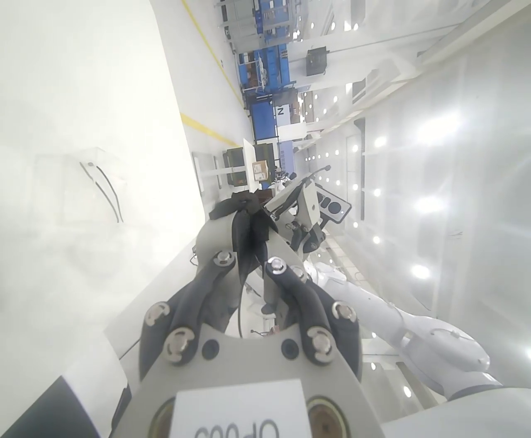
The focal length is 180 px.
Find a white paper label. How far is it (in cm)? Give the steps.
Position in the image: (270, 410)
Opposite edges: (174, 408), (306, 408)
Apparent span = 306 − 174 = 132 px
Real span ≈ 3.3 cm
Distance from the camera = focal length × real span ÷ apparent span = 180 × 3.3 ÷ 132 = 4.5 cm
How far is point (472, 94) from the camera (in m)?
3.164
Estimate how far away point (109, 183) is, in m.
0.282
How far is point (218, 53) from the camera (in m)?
3.451
